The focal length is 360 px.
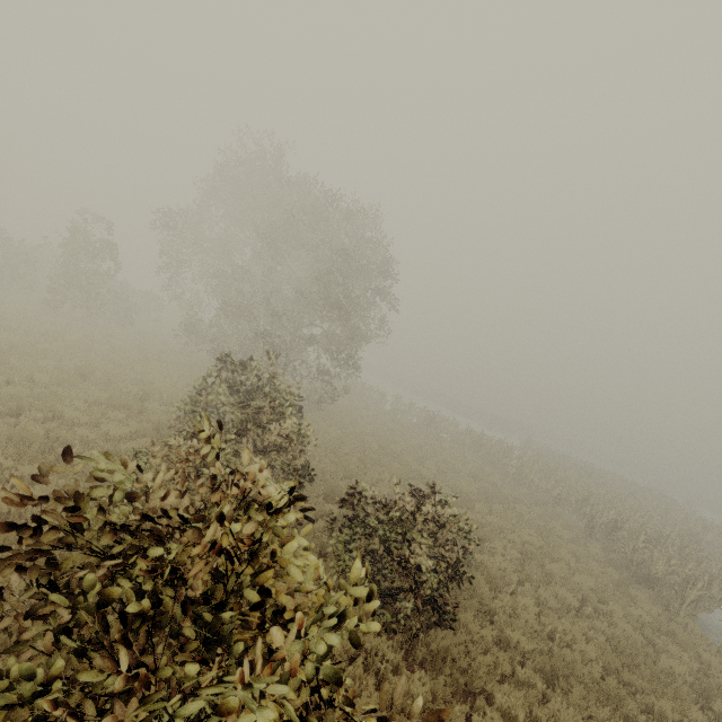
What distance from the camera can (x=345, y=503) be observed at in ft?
22.0

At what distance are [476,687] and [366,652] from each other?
6.43 ft

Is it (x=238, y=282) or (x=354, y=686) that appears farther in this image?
(x=238, y=282)

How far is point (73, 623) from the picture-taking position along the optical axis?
8.00ft

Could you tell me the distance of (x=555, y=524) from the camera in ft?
51.3

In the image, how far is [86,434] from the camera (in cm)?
893

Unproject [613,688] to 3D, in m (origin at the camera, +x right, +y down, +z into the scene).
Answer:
(4.68, 6.09, 6.70)

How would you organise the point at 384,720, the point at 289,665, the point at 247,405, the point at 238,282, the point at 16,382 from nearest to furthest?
1. the point at 384,720
2. the point at 289,665
3. the point at 247,405
4. the point at 16,382
5. the point at 238,282

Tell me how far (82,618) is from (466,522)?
6.24 meters

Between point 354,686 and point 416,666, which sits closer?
point 354,686

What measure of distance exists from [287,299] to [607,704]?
2054 centimetres

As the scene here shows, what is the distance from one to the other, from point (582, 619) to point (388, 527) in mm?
6831

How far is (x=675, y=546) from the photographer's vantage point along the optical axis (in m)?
15.3

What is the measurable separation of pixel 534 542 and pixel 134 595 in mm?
13607

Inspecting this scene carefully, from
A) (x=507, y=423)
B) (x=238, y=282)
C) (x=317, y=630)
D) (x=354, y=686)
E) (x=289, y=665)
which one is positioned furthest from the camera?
(x=507, y=423)

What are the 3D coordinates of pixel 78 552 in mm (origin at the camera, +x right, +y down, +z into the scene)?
(-1896, 1283, 2422)

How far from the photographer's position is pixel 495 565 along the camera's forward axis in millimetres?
9508

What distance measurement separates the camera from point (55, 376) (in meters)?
11.7

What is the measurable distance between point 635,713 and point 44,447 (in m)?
13.0

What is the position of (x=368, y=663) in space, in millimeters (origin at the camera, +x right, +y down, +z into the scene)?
(119, 4933, 5879)

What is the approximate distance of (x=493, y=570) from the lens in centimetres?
954

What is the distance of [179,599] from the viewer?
7.88ft

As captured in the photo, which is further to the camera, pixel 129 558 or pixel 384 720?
pixel 129 558
